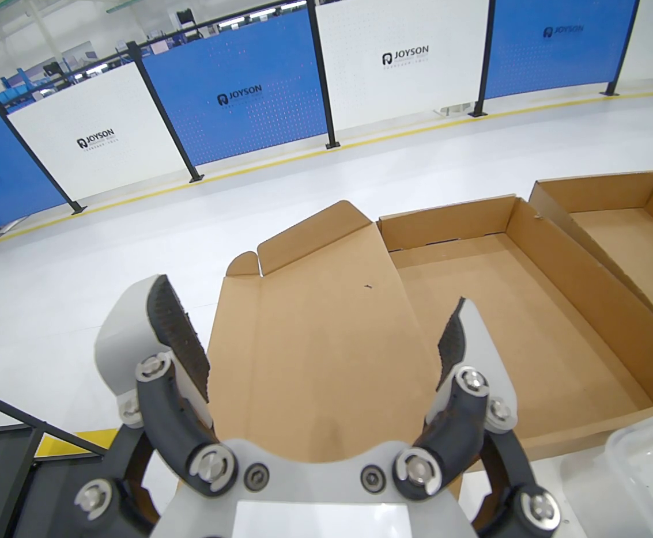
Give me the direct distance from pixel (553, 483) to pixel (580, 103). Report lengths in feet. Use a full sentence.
A straight line from pixel (553, 483) to pixel (580, 103) would be 12.2 feet long.
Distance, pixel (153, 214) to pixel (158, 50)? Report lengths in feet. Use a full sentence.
A string stretched from pixel (153, 214) to pixel (158, 50) would measure 4.2 feet.
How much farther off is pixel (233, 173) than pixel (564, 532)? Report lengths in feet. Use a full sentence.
Along the optical axis, pixel (233, 173) lies beyond pixel (564, 532) by 7.9 feet.
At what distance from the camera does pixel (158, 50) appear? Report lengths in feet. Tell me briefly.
The distance between the lens and pixel (158, 50) is 6.9 feet.
